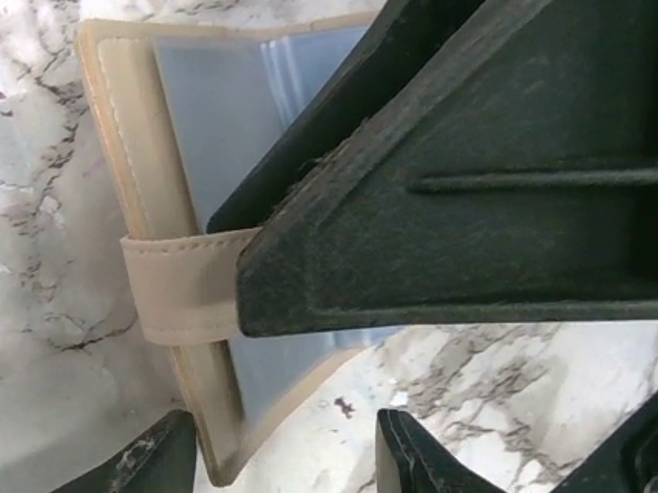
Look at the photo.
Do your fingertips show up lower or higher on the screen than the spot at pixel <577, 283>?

The fingertips are lower in the image.

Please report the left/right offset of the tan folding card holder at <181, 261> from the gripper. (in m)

Roughly 0.020 meters to the left.

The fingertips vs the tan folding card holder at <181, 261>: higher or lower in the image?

In the image, the fingertips appear lower than the tan folding card holder at <181, 261>.

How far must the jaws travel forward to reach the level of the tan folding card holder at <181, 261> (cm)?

That'd be 1.4 centimeters.

